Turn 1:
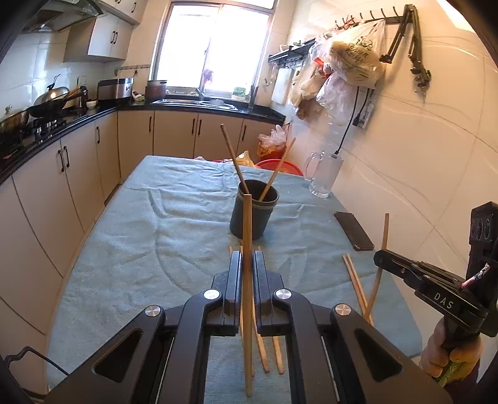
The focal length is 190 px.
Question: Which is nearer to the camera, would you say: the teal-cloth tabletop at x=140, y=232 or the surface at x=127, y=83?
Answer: The teal-cloth tabletop at x=140, y=232.

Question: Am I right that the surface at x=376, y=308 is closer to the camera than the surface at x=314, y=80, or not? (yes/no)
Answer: Yes.

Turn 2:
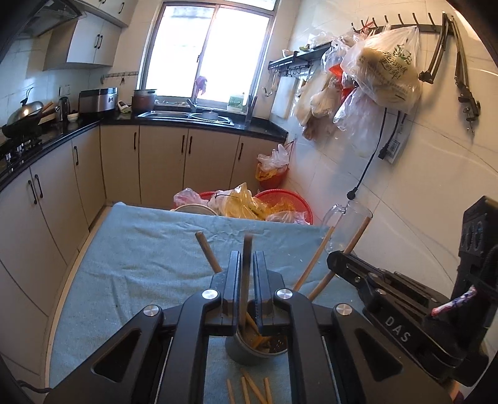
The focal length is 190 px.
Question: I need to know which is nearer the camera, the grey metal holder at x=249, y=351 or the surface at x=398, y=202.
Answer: The grey metal holder at x=249, y=351.

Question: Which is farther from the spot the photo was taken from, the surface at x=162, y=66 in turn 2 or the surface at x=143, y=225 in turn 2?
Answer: The surface at x=162, y=66 in turn 2.

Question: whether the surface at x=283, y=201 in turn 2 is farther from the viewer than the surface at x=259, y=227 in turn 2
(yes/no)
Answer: Yes.

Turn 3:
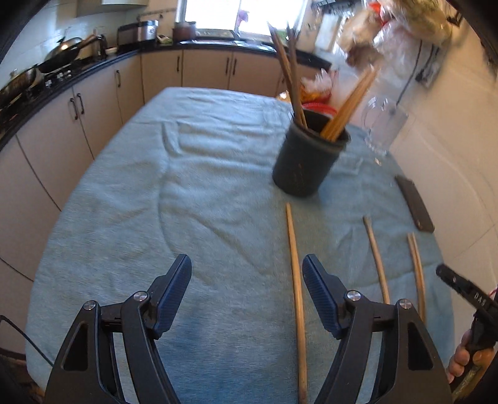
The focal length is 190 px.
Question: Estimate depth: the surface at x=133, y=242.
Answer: 17.7 centimeters.

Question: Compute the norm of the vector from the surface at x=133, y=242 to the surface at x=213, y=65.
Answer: 140.3 centimeters.

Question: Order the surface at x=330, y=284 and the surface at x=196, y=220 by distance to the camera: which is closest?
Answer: The surface at x=330, y=284.

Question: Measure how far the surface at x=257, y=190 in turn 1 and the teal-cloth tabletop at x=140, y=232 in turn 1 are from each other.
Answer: 25.4 centimeters.

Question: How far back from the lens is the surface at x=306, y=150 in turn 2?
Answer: 106.4 centimeters.

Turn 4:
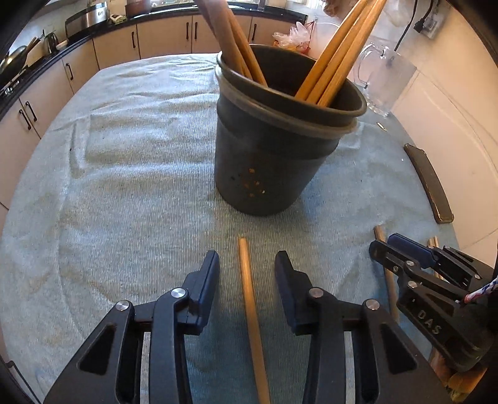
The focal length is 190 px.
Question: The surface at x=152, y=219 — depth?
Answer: 13.2 centimeters.

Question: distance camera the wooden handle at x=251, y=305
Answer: 11.3 centimeters.

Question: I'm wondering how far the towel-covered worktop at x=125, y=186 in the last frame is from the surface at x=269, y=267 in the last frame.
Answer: 13.6 centimeters.

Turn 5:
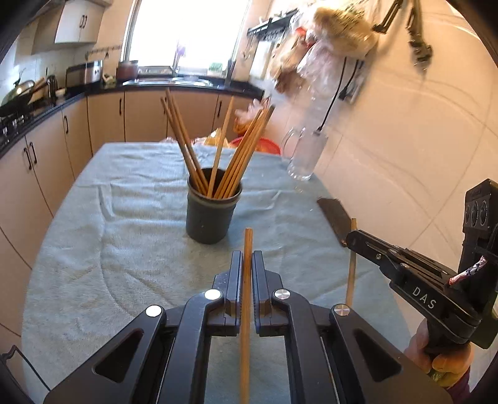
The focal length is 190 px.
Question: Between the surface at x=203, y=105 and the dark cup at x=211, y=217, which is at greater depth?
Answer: The surface at x=203, y=105.

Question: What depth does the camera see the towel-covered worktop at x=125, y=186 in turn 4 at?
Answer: 14.0 centimeters.

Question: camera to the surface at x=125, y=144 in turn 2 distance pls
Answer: 113.9 centimeters.

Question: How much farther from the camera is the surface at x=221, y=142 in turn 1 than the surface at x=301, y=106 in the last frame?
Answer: 66.5 centimeters.

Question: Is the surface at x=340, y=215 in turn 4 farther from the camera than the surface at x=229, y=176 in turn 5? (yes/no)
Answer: No.

